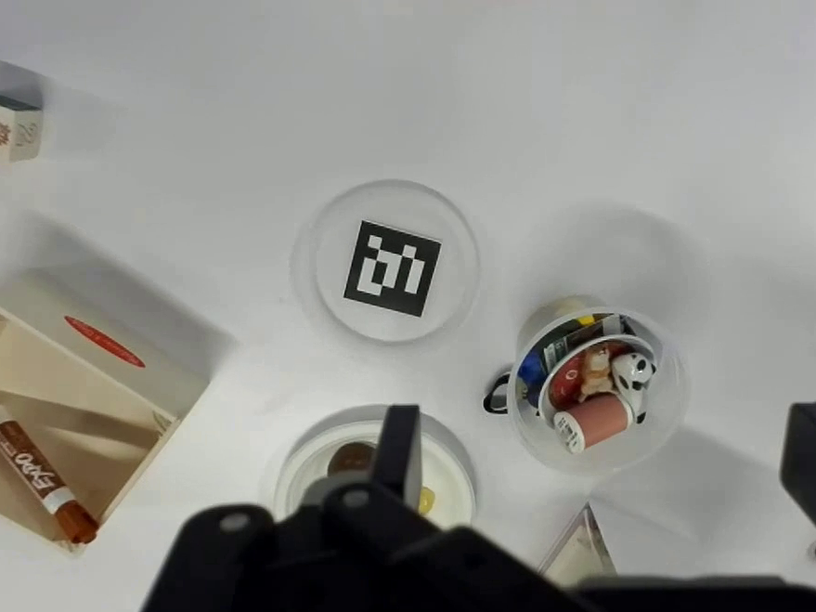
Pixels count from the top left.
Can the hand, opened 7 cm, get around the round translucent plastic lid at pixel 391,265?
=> No.
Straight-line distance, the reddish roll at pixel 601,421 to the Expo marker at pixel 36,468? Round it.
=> About 37 cm.
